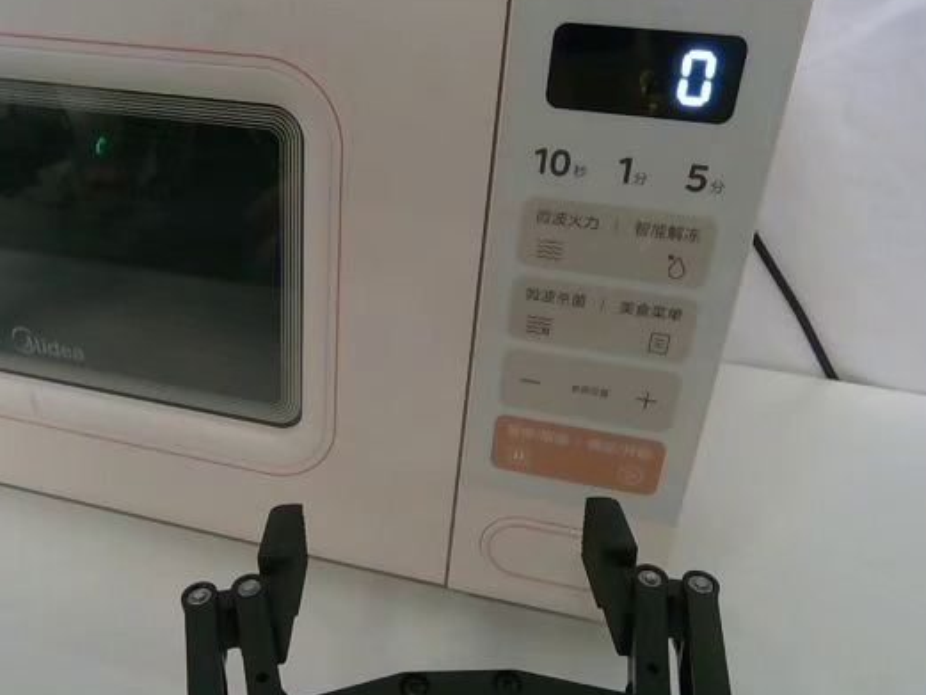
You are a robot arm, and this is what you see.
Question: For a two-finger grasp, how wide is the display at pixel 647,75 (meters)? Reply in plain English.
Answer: Somewhere near 0.024 m.

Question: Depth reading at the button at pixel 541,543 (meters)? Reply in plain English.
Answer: Depth: 0.265 m.

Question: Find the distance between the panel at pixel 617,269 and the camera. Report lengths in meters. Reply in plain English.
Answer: The depth is 0.221 m.

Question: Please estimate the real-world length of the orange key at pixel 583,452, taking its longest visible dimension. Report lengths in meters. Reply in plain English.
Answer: That's around 0.059 m.

